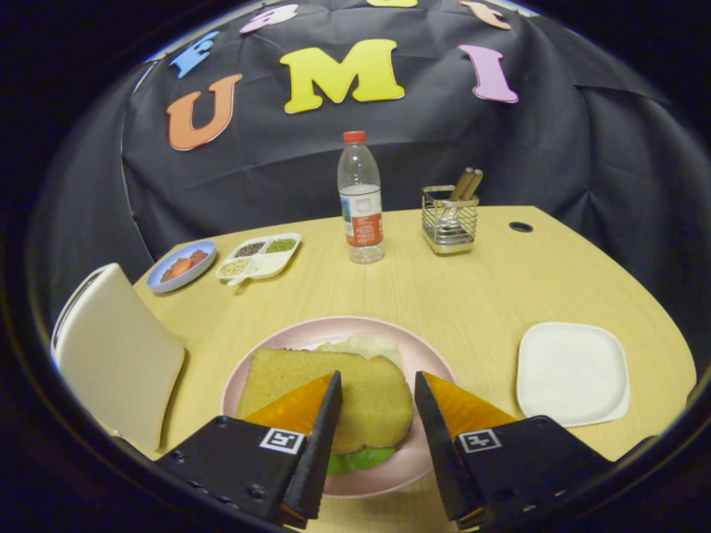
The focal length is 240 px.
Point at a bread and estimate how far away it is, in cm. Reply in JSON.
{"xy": [375, 417], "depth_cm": 13.0}
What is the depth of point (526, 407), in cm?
14.6
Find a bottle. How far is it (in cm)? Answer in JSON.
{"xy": [359, 176], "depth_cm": 31.2}
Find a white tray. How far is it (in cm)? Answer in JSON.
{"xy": [266, 263], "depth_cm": 39.9}
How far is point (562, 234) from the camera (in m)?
0.455
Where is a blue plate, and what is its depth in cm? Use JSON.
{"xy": [198, 271], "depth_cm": 38.0}
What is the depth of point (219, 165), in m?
0.546
